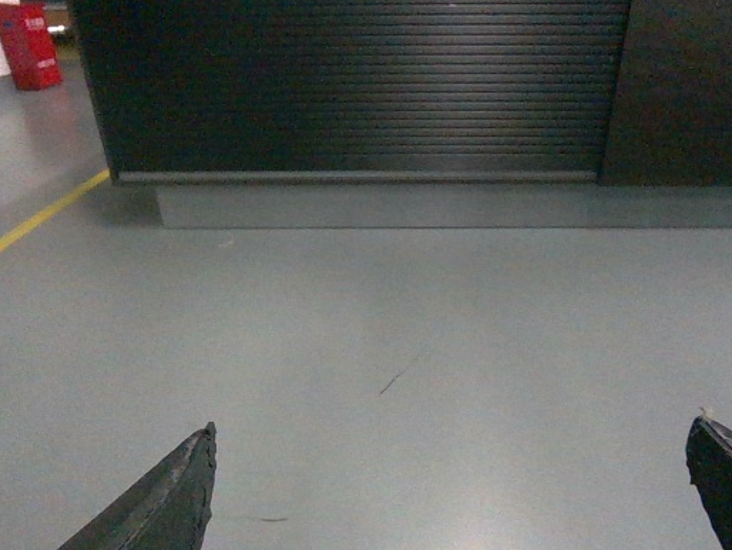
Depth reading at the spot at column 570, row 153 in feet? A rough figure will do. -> 5
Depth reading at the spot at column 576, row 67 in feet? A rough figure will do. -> 5
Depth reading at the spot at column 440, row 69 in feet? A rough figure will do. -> 5
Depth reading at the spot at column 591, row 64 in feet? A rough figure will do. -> 5
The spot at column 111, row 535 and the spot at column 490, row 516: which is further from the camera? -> spot at column 490, row 516
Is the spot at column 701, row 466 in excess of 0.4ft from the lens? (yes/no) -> no
